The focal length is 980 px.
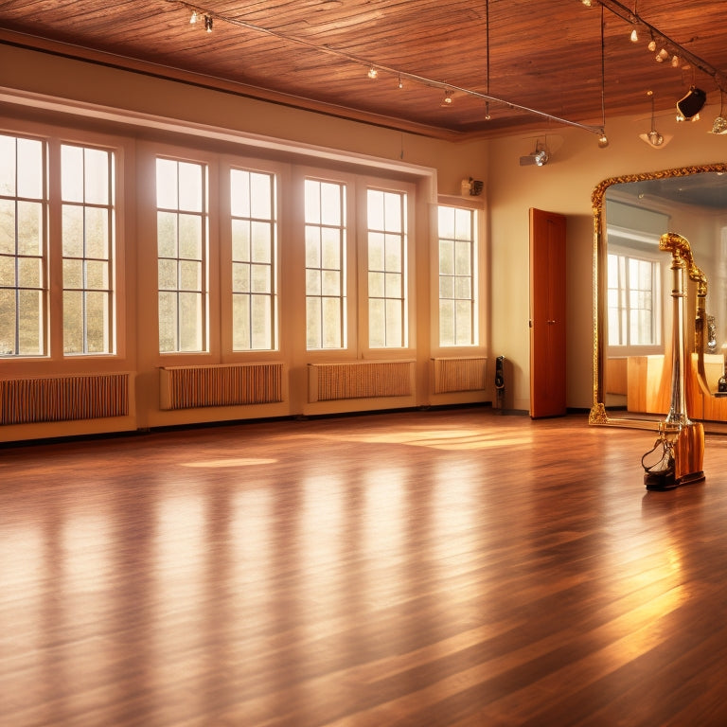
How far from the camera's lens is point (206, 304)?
1029 cm

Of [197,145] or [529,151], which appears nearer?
[197,145]

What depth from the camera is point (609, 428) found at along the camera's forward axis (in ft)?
34.5

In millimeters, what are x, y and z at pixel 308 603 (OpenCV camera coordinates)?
(-204, 885, 3607)

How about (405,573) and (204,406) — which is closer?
(405,573)

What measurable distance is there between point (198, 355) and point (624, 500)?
18.0 ft

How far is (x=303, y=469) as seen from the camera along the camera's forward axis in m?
7.17

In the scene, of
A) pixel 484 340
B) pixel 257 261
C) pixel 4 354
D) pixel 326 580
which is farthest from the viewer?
pixel 484 340

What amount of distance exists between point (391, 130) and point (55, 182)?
4.35 meters

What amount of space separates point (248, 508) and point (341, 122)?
6.67 m

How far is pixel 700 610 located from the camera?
3.51 m

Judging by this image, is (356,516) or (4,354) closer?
(356,516)

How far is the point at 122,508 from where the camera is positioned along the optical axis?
5602 mm

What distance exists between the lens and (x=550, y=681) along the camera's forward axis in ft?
9.09

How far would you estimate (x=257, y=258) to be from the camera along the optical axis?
10781 millimetres

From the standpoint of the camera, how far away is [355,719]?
2496 millimetres

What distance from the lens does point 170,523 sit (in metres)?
5.15

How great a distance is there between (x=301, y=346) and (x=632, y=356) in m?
3.68

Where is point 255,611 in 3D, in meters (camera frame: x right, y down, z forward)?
(-0.39, 0.89, 3.49)

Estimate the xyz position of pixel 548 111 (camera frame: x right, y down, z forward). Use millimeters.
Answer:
(2162, -2947, 11430)

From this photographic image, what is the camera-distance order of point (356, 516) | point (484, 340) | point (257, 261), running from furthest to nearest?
point (484, 340)
point (257, 261)
point (356, 516)

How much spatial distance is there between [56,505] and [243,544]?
1608 millimetres

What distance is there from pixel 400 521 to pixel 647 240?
6.30m
